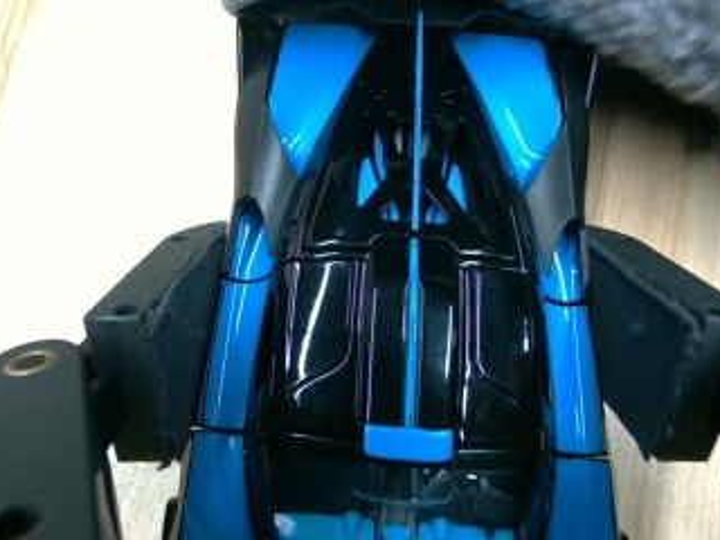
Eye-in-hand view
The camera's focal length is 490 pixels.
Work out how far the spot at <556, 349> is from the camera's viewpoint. approx. 7.6 centimetres
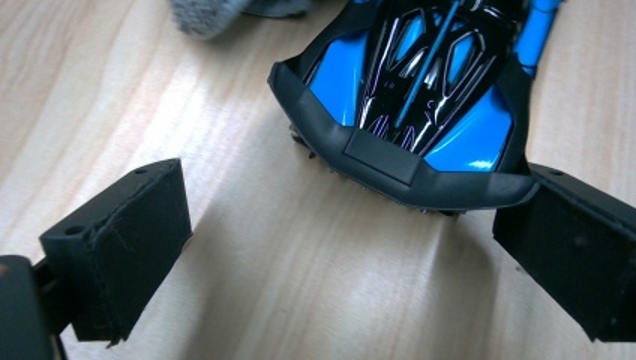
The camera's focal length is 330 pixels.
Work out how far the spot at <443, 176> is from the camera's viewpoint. approx. 7.3 centimetres
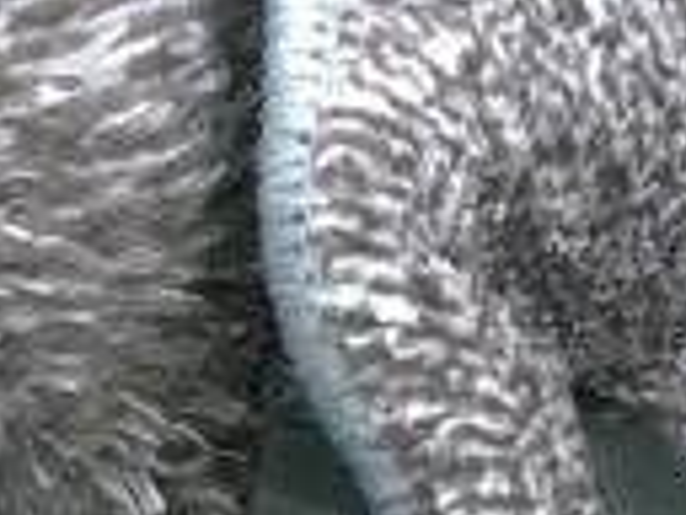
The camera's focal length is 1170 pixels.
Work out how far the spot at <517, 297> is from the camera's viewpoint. approx. 8.6 centimetres
